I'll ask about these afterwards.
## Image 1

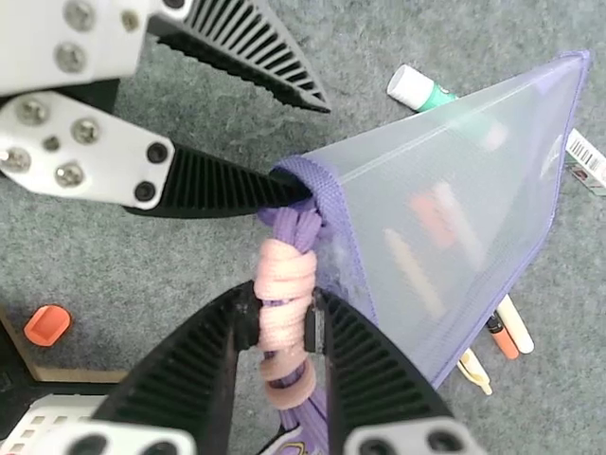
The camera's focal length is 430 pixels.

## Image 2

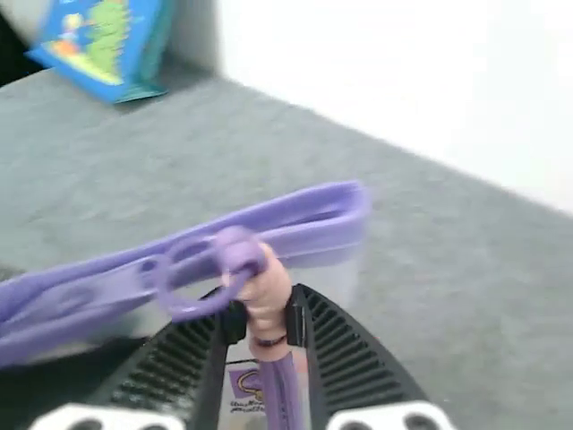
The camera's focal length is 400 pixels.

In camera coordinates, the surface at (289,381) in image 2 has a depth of 14 cm.
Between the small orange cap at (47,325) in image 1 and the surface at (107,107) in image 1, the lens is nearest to the surface at (107,107) in image 1.
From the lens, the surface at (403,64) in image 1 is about 27 cm away.
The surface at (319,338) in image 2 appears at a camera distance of 10 cm.
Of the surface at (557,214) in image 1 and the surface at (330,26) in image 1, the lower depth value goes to the surface at (330,26) in image 1.
